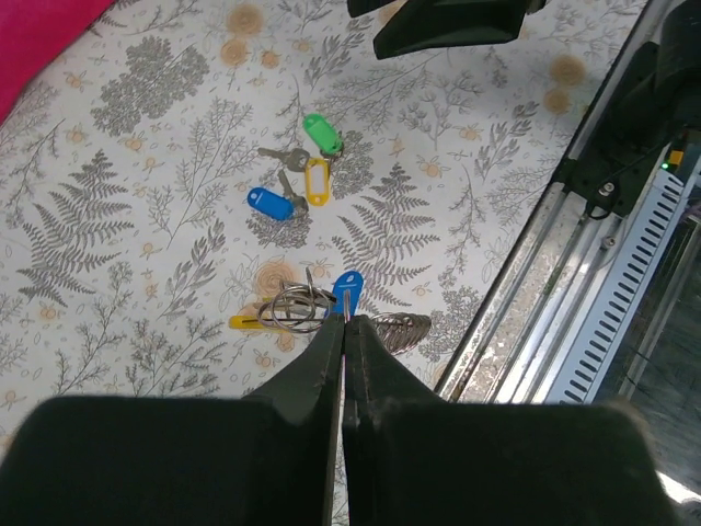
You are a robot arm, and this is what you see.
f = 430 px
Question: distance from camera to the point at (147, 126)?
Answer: 43.0 cm.

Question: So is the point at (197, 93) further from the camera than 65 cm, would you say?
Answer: Nope.

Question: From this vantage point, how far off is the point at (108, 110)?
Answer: 43.2 cm.

